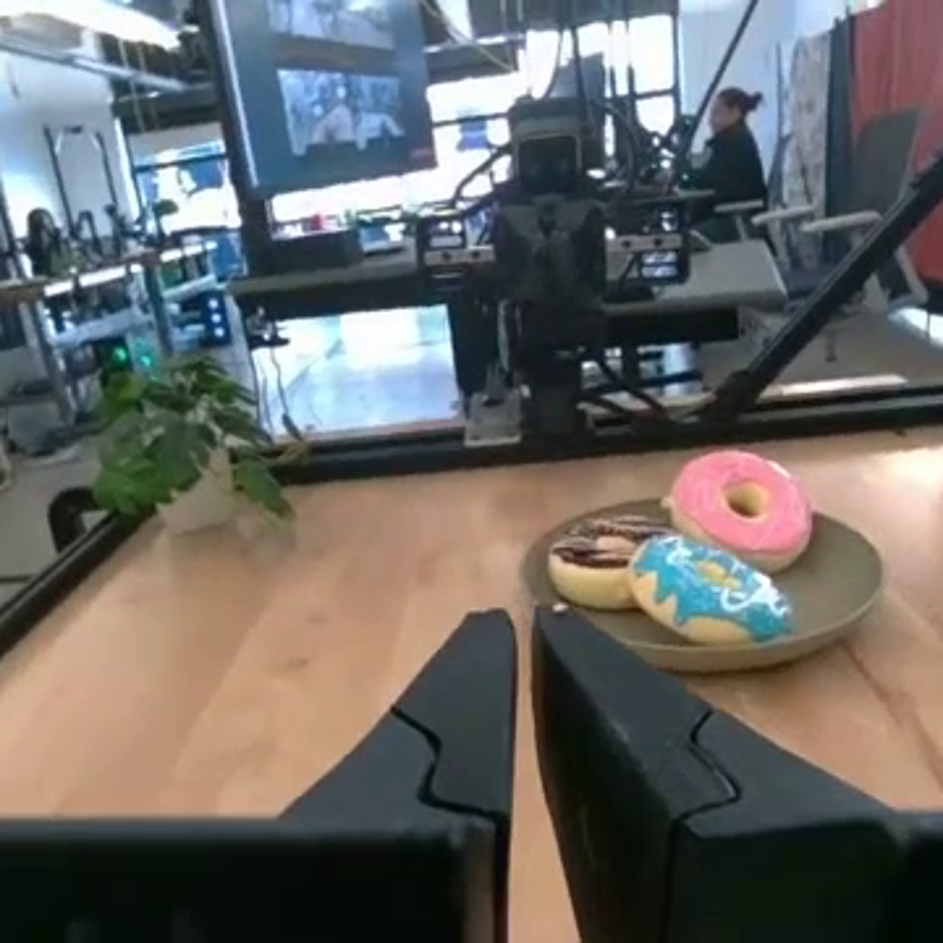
Counting pixel columns from the left edge, does the larger blue donut at <708, 598> come before the middle column?
[a] no [b] yes
a
If the image were cropped to keep only x >= width / 2, would the larger blue donut at <708, 598> be cut out?
[a] no [b] yes
a
